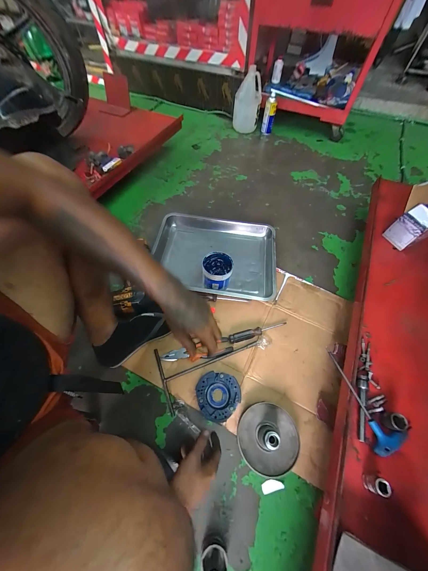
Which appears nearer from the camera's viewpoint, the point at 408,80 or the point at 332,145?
the point at 332,145

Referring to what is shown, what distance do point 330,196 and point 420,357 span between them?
77.9cm

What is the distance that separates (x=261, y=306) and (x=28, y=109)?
847mm

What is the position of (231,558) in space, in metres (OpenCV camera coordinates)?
(0.034, 0.546, 0.423)

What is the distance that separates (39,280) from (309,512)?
2.374ft

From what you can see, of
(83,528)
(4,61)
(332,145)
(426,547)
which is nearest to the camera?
(83,528)

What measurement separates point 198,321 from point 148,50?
6.108ft

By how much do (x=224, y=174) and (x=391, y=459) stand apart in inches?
46.54

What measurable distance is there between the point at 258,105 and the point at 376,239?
38.89 inches

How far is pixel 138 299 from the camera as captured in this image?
63.5cm

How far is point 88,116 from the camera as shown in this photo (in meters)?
1.054

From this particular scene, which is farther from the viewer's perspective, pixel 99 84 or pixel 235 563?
pixel 99 84

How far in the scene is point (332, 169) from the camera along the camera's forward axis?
112.8cm

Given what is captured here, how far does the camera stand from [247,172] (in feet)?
3.641

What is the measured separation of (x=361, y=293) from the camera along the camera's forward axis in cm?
56.0

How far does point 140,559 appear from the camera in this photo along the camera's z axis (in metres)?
0.126

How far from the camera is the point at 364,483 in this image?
14.92 inches

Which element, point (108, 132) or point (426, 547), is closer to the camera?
point (426, 547)

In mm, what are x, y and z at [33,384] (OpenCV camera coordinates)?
(-243, 133, 283)

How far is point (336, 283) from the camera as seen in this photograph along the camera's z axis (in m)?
0.766

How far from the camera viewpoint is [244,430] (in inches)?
19.99

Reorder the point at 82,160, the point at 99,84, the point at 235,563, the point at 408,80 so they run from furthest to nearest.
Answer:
1. the point at 99,84
2. the point at 408,80
3. the point at 82,160
4. the point at 235,563

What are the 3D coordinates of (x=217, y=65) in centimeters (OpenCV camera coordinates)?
(2.1, -128.8, 123.3)
